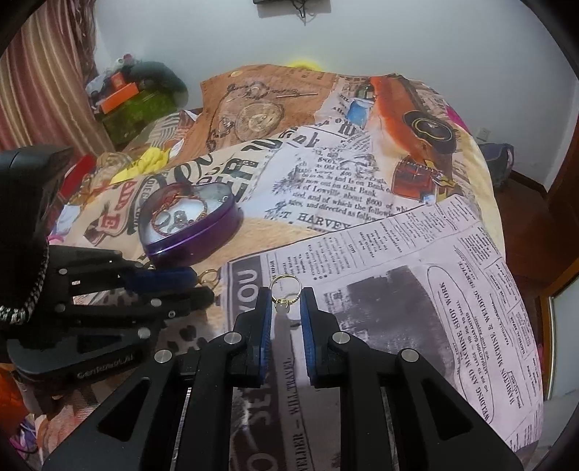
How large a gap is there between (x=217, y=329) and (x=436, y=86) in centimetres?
150.6

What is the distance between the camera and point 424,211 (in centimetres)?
19.8

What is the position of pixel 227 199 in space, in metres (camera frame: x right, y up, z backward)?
(-0.055, 0.032, -0.194)

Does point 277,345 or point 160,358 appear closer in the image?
point 160,358

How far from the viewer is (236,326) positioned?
90 millimetres

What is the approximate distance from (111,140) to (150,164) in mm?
1382

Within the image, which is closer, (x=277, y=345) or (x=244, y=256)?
(x=277, y=345)

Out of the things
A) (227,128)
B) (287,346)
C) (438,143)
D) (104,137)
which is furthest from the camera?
(104,137)

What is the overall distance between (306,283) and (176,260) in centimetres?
11.0

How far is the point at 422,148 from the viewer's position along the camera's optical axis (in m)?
0.415

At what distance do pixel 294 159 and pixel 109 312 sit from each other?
244 millimetres

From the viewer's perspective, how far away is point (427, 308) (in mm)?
130

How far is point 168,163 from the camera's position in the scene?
1.789ft

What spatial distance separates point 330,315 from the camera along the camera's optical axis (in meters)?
0.095

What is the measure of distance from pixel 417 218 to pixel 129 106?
5.456 ft

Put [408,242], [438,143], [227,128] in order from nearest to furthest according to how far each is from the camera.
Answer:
[408,242] → [438,143] → [227,128]

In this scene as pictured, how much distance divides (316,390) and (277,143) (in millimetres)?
296

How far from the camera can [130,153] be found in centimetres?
83.3

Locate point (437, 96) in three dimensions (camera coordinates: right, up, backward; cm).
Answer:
(44.1, 41.0, -46.2)

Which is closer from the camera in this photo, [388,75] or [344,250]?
[344,250]

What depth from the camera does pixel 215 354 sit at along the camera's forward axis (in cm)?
6.8

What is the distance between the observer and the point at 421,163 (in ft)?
1.271

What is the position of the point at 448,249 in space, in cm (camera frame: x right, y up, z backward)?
(13.9, -1.1, -16.0)
